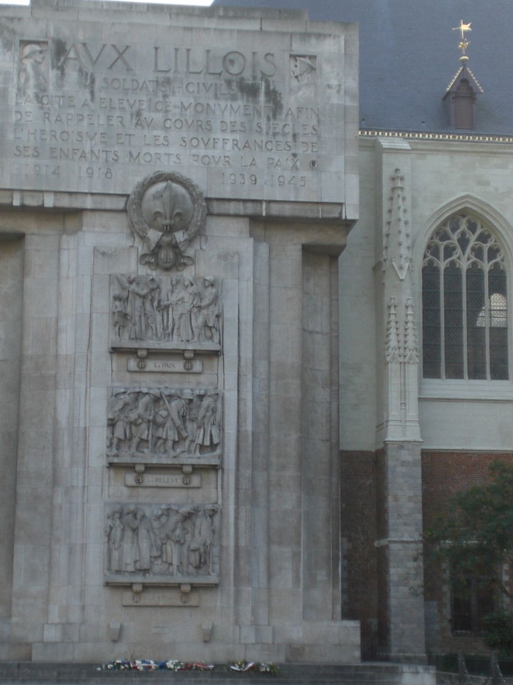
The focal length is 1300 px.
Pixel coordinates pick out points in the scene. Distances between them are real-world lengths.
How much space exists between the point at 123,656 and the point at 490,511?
32.7ft

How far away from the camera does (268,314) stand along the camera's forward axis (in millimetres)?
30566

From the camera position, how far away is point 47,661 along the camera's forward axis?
27.7m

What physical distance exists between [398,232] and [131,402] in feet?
35.8

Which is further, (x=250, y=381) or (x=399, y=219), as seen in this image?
(x=399, y=219)

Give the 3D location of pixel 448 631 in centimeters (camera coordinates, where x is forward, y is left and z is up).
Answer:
(3569, -527, -791)

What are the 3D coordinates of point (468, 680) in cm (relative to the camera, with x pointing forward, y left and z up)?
(2860, -466, -742)

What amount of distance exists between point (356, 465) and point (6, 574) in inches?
446

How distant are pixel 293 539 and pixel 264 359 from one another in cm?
419

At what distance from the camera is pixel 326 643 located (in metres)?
29.0

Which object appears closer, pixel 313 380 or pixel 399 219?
pixel 313 380

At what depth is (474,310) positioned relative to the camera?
38162 mm

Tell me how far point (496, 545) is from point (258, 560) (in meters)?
6.42

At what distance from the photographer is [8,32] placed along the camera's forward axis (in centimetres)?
3072

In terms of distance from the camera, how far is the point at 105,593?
2839 cm

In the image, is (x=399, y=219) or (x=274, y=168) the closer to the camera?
(x=274, y=168)

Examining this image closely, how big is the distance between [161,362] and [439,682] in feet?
32.5

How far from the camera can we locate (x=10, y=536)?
29.4 metres

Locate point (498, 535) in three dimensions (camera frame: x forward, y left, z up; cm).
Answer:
(3151, -585, -467)

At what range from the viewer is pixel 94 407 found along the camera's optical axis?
29141 mm

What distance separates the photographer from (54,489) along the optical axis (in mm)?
28916
